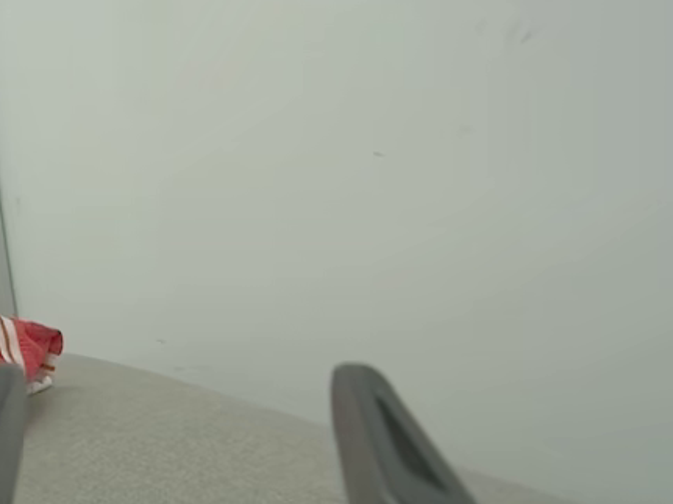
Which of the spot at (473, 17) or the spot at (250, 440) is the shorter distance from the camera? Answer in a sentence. Between the spot at (473, 17) and the spot at (250, 440), the one more in the foreground is the spot at (250, 440).
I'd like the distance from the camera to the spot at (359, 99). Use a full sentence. The distance from the camera to the spot at (359, 99) comes out to 27 in.
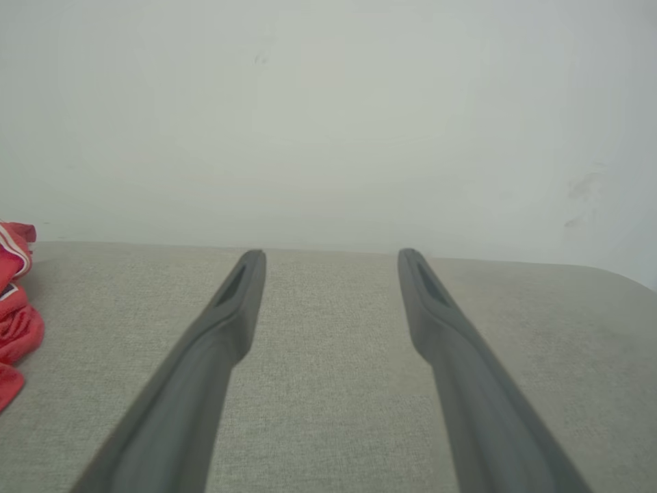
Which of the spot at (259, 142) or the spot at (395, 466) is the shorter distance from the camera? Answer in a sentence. Between the spot at (259, 142) and the spot at (395, 466), the one more in the foreground is the spot at (395, 466).
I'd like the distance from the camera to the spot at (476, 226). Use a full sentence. The distance from the camera to the spot at (476, 226) comes out to 29 in.
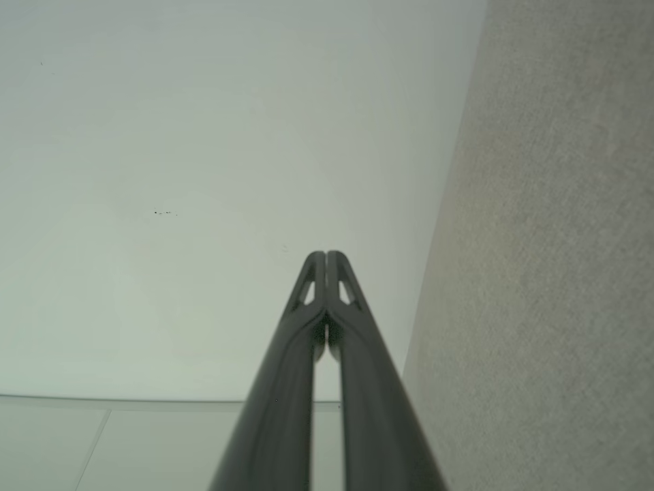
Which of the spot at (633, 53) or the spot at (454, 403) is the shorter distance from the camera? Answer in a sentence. Between the spot at (633, 53) and the spot at (454, 403), the one more in the foreground is the spot at (633, 53).
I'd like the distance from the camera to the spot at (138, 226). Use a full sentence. The distance from the camera to the spot at (138, 226) comes out to 28 in.
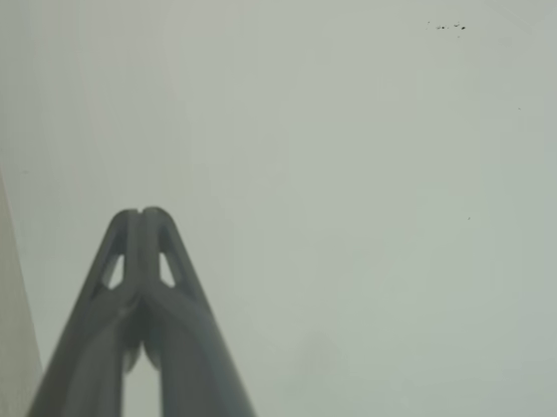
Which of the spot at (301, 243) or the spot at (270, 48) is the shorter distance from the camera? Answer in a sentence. Between the spot at (301, 243) and the spot at (270, 48), the one more in the foreground is the spot at (270, 48).
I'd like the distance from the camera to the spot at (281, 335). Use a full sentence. The distance from the camera to the spot at (281, 335) comes out to 37 in.
